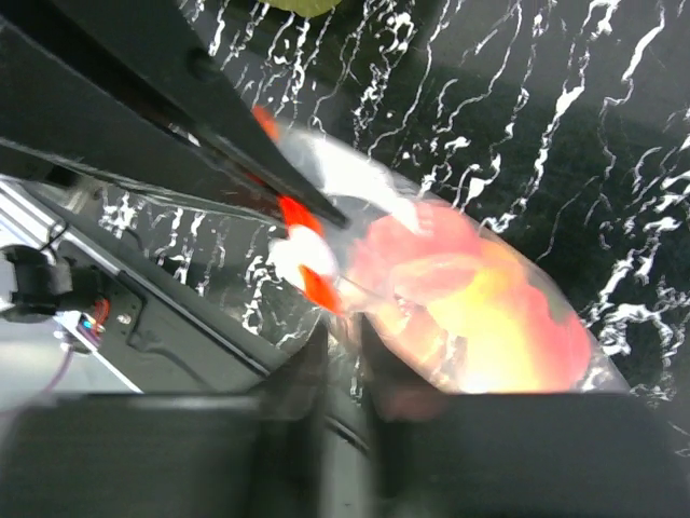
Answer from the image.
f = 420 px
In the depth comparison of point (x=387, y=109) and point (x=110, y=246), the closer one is point (x=387, y=109).
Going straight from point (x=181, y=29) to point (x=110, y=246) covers 592 mm.
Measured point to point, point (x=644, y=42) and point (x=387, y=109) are 232 mm apart.
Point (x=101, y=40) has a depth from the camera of 88 mm.
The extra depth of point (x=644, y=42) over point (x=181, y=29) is 261 mm.
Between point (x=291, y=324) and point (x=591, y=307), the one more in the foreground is point (x=591, y=307).
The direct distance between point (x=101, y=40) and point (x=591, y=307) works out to 393 mm.
